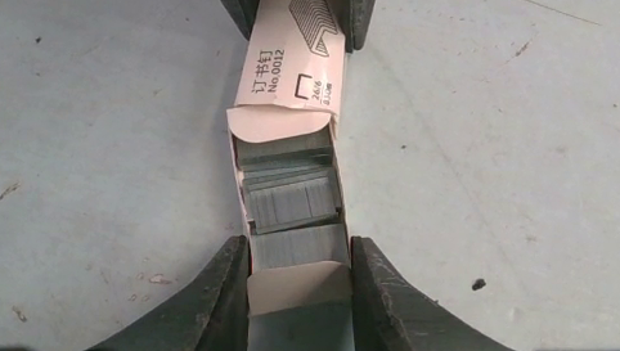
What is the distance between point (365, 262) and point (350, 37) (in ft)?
0.240

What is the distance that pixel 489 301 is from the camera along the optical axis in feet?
0.487

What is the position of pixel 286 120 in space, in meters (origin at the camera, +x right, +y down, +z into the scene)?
(-0.006, -0.015, 0.148)

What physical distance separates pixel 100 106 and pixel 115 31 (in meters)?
0.028

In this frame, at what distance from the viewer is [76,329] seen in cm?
14.9

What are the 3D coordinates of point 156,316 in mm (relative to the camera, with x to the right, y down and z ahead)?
(-25, 23, 91)

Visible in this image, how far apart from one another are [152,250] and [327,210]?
0.051 m

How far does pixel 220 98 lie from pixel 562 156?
0.105 meters

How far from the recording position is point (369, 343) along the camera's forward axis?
0.309 ft

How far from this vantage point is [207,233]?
15.8 cm

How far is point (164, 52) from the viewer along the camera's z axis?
180 millimetres

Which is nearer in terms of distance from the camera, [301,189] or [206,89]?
[301,189]

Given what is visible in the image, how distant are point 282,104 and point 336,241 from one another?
3.9 cm

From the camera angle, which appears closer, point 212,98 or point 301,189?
point 301,189

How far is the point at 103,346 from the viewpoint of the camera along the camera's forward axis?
0.256 ft

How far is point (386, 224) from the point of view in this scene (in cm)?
15.7

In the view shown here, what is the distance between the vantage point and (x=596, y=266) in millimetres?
151

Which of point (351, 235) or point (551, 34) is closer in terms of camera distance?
point (351, 235)

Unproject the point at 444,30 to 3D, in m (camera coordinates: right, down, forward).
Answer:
(0.044, -0.047, 0.180)

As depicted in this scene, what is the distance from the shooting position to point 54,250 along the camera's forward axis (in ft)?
0.516
